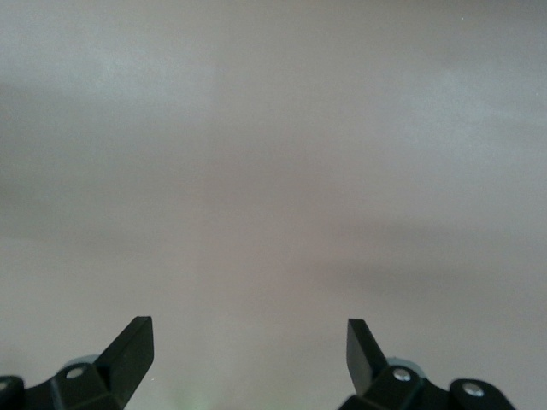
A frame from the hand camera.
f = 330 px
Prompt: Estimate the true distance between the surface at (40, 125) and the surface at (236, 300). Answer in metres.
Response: Approx. 0.432 metres.

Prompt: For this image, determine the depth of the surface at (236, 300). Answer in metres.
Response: Approx. 0.588 metres.

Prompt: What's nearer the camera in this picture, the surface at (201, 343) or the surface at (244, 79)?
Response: The surface at (244, 79).

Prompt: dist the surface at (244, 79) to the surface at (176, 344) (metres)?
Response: Approx. 0.480 metres.

